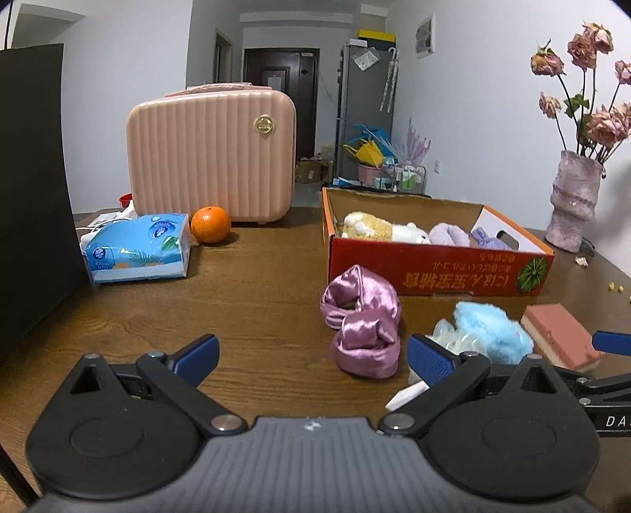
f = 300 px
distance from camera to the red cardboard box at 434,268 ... 317 mm
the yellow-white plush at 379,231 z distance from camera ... 375 mm
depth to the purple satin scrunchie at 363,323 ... 206 mm
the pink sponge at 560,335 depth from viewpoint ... 218 mm
